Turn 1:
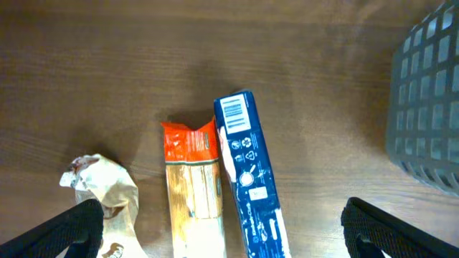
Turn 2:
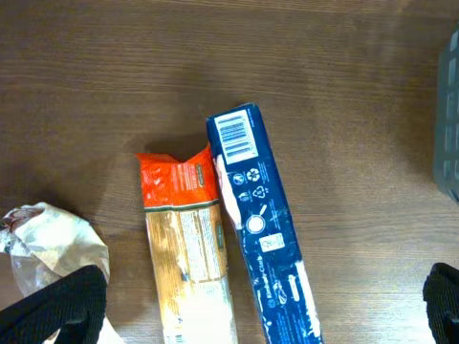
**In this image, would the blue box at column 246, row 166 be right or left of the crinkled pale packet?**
right

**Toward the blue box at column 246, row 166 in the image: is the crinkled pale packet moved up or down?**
up

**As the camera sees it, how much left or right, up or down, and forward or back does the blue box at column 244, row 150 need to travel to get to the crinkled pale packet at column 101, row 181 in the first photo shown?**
left by 209 mm, down by 50 mm and forward by 47 mm

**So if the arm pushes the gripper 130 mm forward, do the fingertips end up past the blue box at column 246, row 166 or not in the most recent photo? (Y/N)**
N

